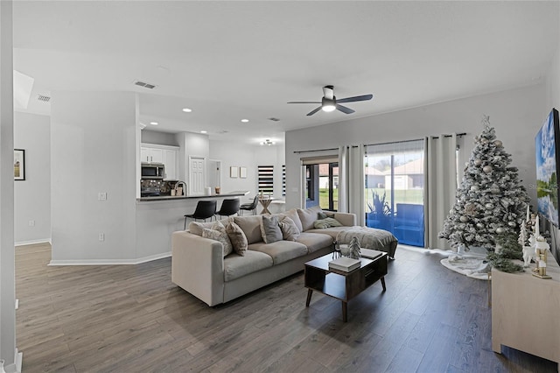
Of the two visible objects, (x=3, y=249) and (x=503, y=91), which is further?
(x=503, y=91)

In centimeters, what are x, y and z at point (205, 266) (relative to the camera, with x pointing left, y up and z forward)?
(80, -86, 283)

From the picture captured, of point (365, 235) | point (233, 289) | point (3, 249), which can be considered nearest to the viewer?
point (3, 249)

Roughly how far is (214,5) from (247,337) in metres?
2.83

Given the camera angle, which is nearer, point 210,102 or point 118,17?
point 118,17

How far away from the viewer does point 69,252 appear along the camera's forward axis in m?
4.27

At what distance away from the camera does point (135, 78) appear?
149 inches

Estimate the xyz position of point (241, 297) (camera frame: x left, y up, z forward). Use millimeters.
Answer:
(456, -1295, 3090)

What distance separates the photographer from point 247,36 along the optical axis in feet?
8.73

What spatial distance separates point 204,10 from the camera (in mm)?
2258

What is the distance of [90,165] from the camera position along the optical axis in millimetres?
4297

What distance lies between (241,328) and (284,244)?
145cm

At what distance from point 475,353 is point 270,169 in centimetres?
857

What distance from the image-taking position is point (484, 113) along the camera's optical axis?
14.8 ft

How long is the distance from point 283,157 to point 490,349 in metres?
8.49

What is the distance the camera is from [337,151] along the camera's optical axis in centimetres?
648

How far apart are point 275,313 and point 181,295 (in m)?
1.21

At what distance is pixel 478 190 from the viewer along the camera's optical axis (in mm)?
3971

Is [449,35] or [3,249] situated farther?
[449,35]

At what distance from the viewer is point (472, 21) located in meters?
2.42

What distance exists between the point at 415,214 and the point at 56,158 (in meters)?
6.46

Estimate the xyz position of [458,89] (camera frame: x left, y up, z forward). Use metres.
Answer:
(-2.87, 1.56, 4.26)

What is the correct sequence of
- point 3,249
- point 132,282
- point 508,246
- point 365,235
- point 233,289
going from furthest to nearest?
1. point 365,235
2. point 132,282
3. point 233,289
4. point 508,246
5. point 3,249
